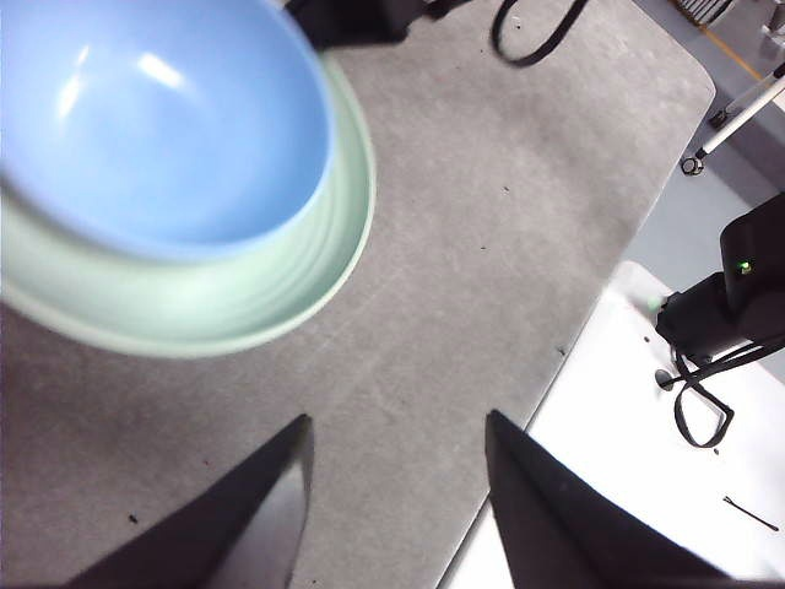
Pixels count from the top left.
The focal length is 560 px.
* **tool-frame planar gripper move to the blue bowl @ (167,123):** left by 11cm, up by 5cm
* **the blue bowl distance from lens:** 27cm
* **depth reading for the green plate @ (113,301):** 25cm
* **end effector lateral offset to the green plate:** left by 13cm
